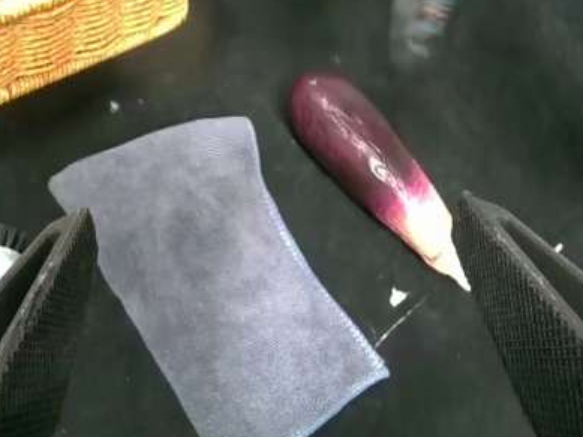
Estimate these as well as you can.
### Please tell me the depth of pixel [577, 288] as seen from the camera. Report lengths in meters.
The range from the camera to pixel [577, 288] is 0.092 m.

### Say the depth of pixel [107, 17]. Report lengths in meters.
Pixel [107, 17] has a depth from the camera of 0.250 m.

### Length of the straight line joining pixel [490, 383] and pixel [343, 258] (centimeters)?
distance from pixel [490, 383] to pixel [343, 258] is roughly 11.8 cm

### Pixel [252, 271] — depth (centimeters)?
Pixel [252, 271] sits 25.0 cm from the camera.

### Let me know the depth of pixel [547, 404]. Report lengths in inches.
In camera coordinates, pixel [547, 404] has a depth of 3.6 in.

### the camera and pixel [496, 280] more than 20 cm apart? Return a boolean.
False

